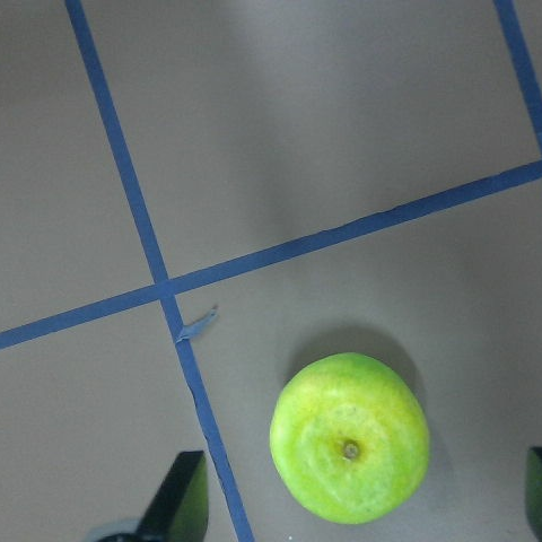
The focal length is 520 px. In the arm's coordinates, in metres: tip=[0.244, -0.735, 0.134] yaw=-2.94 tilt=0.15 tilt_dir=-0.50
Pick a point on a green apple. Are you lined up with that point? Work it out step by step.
Green apple: pixel (348, 431)
Spot straight below the gripper: (371, 390)
Gap right in the picture ≈ -0.011 m
Gap up in the picture ≈ -0.018 m
Picture right, in the arm's axes = (cos(yaw), sin(yaw)) = (cos(-2.94), sin(-2.94)) = (-0.980, -0.200)
Picture up, in the arm's axes = (-sin(yaw), cos(yaw)) = (0.200, -0.980)
Move = gap right × picture right + gap up × picture up = -0.011 × (-0.980, -0.200) + (-0.018) × (0.200, -0.980) = (0.007, 0.020) m
Goal = tip + move = (0.244, -0.735) + (0.007, 0.020) = (0.251, -0.715) m
Distance to move = √(0.007² + 0.020²) = 0.021 m
Lined up (within 0.02 m)? 0.021 ≥ 0.02, so no
